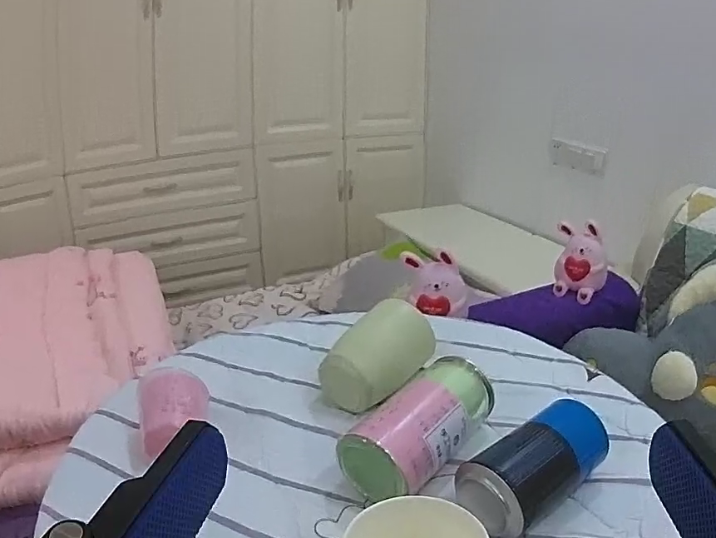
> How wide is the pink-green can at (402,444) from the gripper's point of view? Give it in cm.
That'd be about 6.3 centimetres.
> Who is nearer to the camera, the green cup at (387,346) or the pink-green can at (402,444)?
That's the pink-green can.
